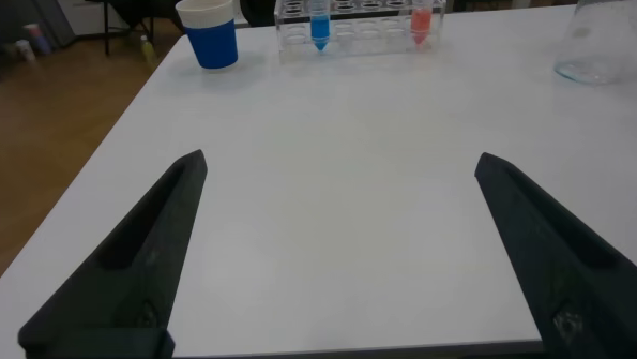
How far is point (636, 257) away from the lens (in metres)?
0.249

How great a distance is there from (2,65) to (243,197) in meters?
3.188

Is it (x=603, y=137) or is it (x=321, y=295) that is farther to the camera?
(x=603, y=137)

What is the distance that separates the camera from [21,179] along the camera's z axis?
4.895 feet

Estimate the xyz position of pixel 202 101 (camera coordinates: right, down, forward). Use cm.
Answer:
(-15.1, -10.2, 44.7)

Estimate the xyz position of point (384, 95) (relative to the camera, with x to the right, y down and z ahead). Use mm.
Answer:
(83, -104, 432)

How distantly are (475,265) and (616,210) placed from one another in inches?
5.37

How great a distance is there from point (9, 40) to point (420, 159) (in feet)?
11.365

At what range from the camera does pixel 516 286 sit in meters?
0.237

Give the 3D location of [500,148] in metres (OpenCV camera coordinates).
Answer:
(0.182, -0.031, 0.346)

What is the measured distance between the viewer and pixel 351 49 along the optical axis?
528 mm

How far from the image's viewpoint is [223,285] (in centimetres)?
25.0

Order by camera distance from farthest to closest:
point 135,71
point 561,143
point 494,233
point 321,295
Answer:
point 135,71 > point 561,143 > point 494,233 > point 321,295

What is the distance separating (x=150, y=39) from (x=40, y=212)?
1588 millimetres

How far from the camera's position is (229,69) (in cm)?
51.1

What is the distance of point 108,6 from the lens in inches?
103.14

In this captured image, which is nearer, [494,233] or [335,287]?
[335,287]

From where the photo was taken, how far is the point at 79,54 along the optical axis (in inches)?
99.84

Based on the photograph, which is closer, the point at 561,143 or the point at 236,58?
the point at 561,143

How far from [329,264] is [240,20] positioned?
6.576ft

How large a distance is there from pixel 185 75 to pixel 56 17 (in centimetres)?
295.5

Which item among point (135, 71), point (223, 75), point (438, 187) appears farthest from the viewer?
point (135, 71)

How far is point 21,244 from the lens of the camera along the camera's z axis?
1221 millimetres
